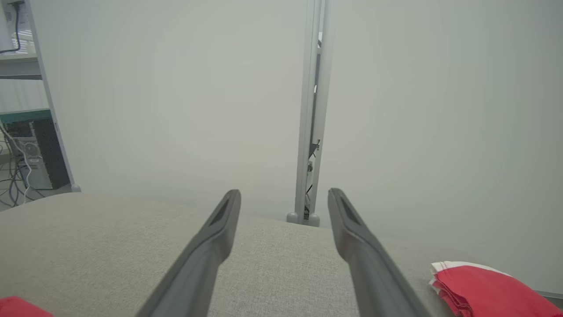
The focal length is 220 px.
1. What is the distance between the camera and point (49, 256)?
Maybe 32.6 cm.
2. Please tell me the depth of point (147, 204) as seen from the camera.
Around 52.2 cm.
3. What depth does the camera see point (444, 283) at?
Depth: 27.2 cm.
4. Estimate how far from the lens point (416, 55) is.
Close to 55.4 cm.
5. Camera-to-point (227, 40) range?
Roughly 64.1 cm from the viewpoint.
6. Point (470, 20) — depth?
That's 50.4 cm.
